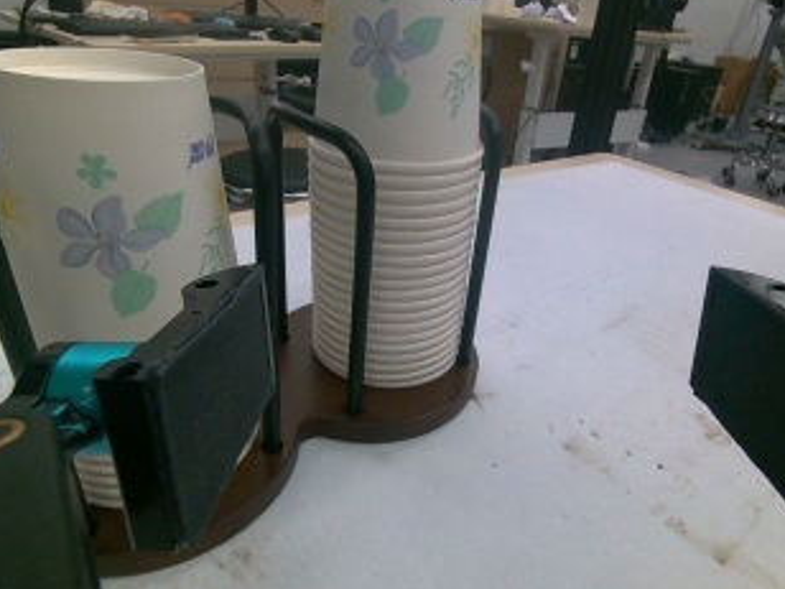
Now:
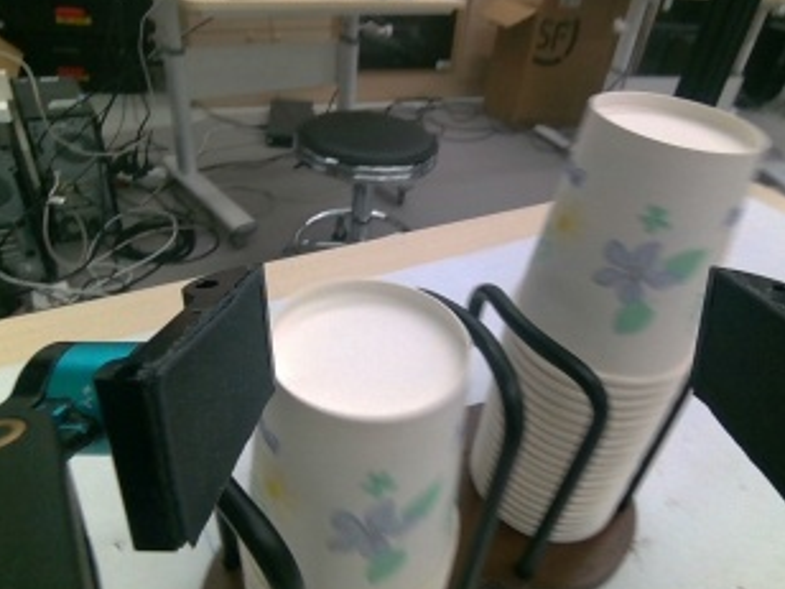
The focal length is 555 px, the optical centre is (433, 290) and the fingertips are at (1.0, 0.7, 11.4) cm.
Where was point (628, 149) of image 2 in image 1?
out of view
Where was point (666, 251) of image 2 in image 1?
[403, 18]
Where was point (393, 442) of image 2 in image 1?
[104, 118]
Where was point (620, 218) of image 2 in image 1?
out of view
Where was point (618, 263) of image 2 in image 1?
[366, 40]
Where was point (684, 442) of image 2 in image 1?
[540, 325]
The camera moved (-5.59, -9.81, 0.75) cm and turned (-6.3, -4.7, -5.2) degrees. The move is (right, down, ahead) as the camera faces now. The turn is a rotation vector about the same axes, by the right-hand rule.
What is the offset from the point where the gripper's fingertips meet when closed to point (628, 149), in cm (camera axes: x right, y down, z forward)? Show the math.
Match in image 1: out of view, so can't triangulate
Depth ≈ 15.8 cm
Right of the camera = (x − centre x) × depth / focal length = (628 − 433) × 15.8 / 555 = 5.6 cm
Down from the camera = (y − centre y) × depth / focal length = (149 − 290) × 15.8 / 555 = -4.0 cm
From the fingertips = (right, down, depth) − fingertips = (5.6, -4.0, 15.8) − (1.0, 0.7, 11.4) = (4.6, -4.7, 4.4) cm
Between the fingers? no
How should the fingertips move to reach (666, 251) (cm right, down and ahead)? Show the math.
Match in image 1: (403, 18)
Lens distortion: small
With the camera's turn undone = (403, 18) rotated by (6.3, 4.7, 5.2) degrees = (477, -62)
Disparity in y = -62 − 251 = -313 px
Pixels from centre = -62 − 290 = -352 px
Depth = (focal length × move down − pixels from centre × move ahead) / disparity = (555 × (-9.81) − (-352) × 0.75) / (-313) = (-5444.55 − (-264)) / (-313) = -5180.55 / (-313) = 16.6 cm
Right of the camera = (x − centre x) × depth / focal length = (666 − 433) × 16.6 / 555 = 7.0 cm
Down from the camera = (y − centre y) × depth / focal length = (251 − 290) × 16.6 / 555 = -1.2 cm
From the fingertips = (right, down, depth) − fingertips = (7.0, -1.2, 16.6) − (1.0, 0.7, 11.4) = (6.0, -1.9, 5.2) cm
Between the fingers? no
